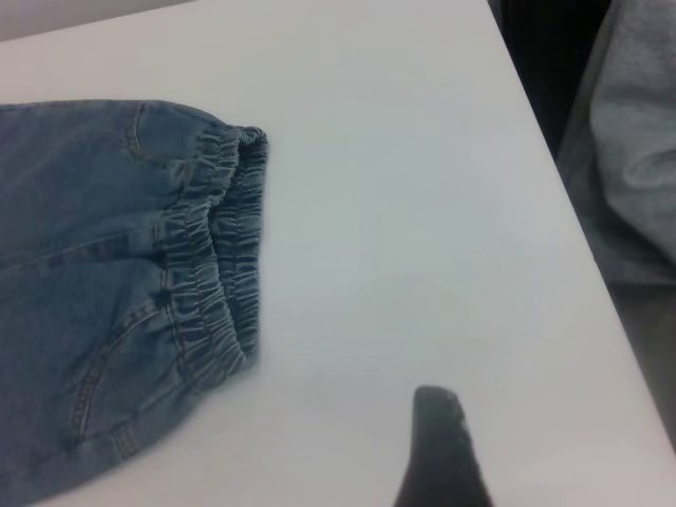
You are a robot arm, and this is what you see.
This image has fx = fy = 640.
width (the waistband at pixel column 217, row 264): 0.069 meters
